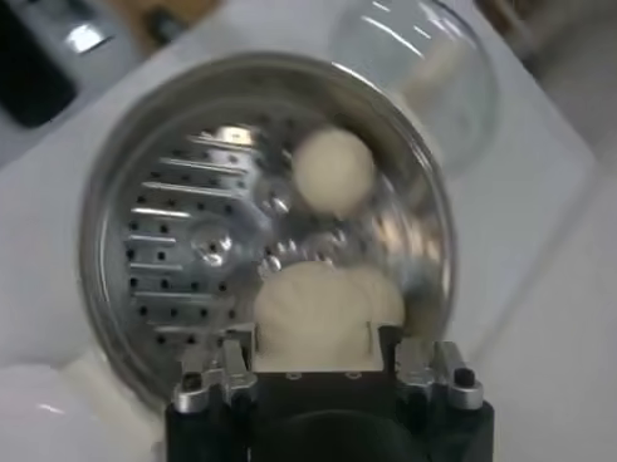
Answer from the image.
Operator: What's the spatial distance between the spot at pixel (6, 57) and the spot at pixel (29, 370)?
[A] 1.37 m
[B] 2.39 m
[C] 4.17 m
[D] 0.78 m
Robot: [D]
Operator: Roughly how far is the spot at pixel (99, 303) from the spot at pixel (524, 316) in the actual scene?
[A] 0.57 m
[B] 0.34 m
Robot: [A]
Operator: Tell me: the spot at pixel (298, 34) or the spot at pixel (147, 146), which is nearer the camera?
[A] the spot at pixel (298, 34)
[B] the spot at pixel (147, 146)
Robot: [B]
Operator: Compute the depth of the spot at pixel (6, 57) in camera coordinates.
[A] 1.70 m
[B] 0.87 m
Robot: [B]
